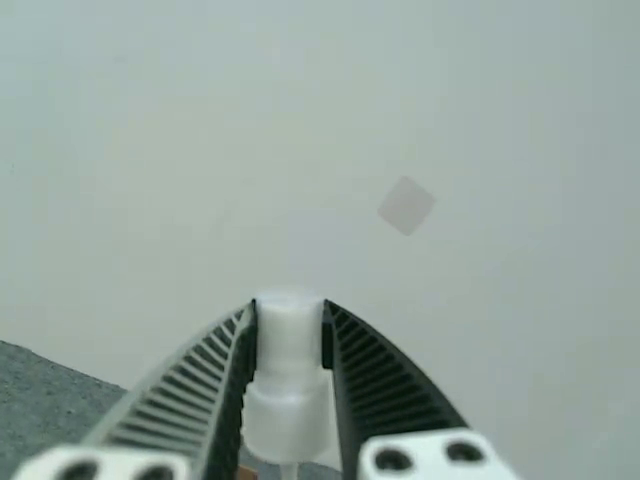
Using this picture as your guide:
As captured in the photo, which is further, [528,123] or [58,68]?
[528,123]

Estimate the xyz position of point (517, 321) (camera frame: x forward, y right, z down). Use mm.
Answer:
(586, 257, 101)

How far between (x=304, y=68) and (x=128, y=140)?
7.59 inches

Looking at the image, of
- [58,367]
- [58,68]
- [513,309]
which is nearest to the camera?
[58,68]

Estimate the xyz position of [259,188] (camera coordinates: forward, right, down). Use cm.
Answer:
(49.1, -6.5, -6.0)

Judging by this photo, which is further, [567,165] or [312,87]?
[567,165]

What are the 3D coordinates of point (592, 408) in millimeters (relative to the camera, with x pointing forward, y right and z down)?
(655, 397, 240)

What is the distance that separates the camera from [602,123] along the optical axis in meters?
0.532

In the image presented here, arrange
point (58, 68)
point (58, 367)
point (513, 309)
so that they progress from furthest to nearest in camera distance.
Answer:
1. point (513, 309)
2. point (58, 367)
3. point (58, 68)

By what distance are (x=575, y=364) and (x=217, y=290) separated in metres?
0.495

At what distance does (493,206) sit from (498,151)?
6.4cm

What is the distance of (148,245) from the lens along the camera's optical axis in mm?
487

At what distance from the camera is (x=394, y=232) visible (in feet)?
1.734

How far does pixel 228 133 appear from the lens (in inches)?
18.51

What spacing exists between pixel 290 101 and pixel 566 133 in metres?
0.323

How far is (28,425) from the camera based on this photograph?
1.318 feet

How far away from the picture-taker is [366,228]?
0.524 meters

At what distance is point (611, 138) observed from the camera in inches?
21.16

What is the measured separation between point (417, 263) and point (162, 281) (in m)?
0.296

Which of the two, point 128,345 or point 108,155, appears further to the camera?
point 128,345

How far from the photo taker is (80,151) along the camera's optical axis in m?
0.448

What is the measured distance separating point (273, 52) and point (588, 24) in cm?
35.2

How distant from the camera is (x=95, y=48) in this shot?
427mm
